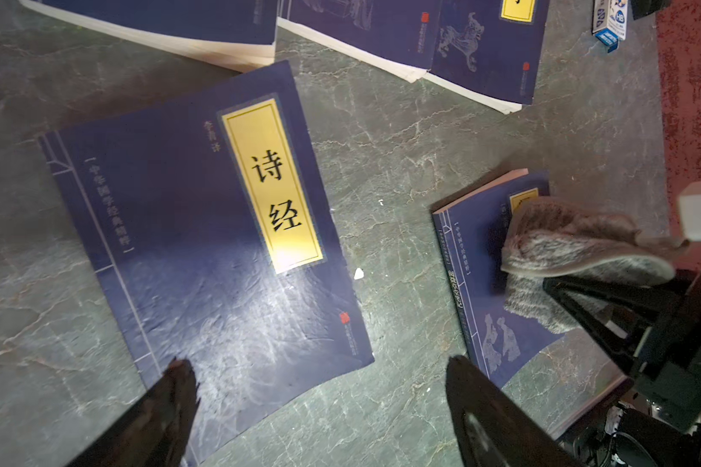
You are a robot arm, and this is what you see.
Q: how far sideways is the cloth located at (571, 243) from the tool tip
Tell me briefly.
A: About 21.2 cm to the right.
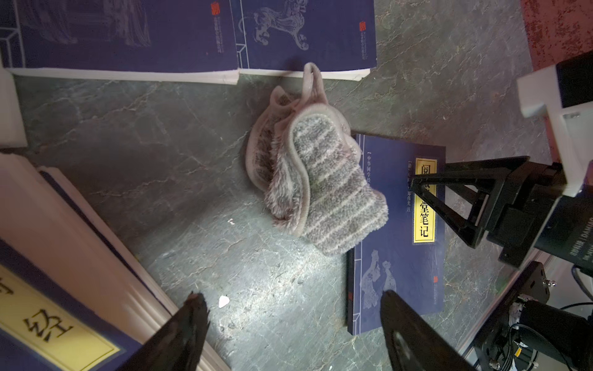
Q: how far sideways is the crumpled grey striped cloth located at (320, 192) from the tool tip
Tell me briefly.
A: About 1.8 cm to the right.
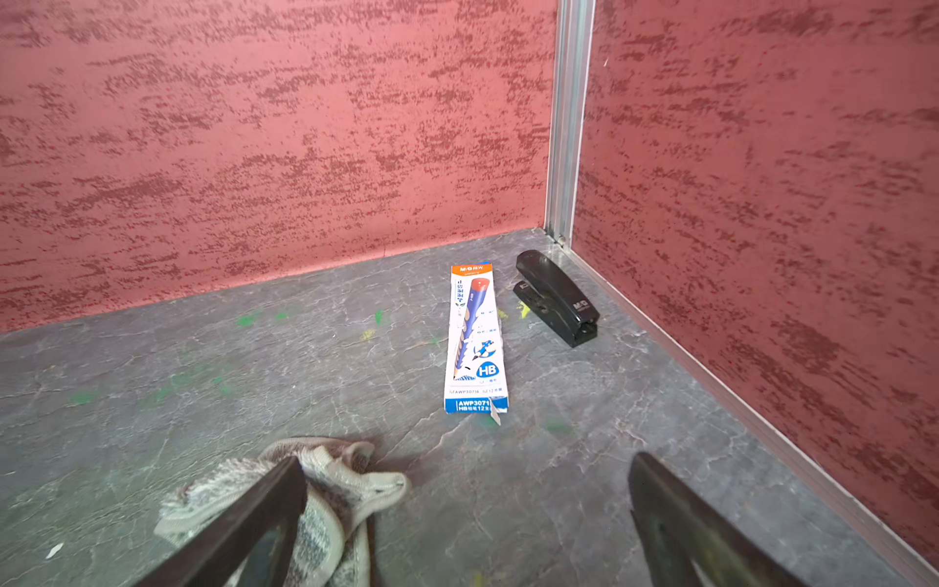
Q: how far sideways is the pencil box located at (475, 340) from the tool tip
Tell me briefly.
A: About 0.9 cm to the right.
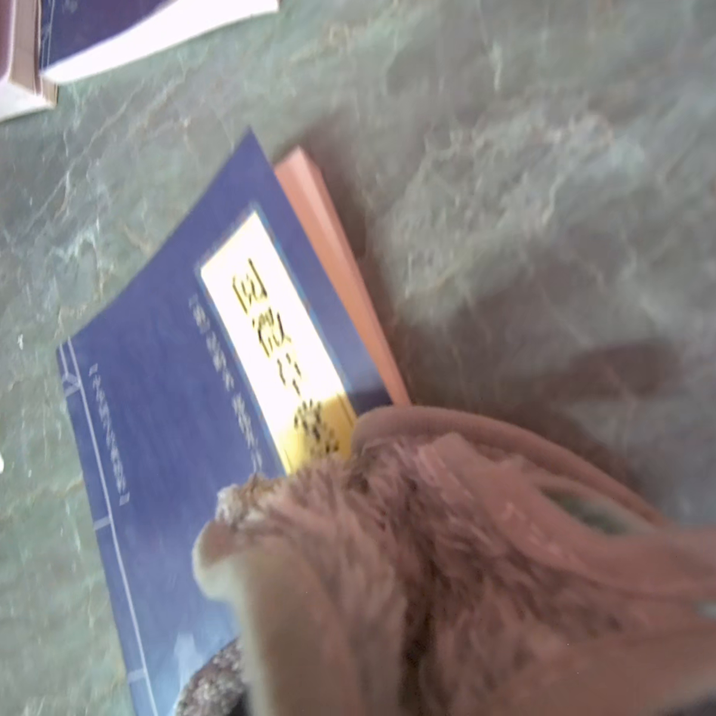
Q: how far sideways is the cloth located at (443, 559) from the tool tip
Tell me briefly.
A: About 0.9 cm to the right.
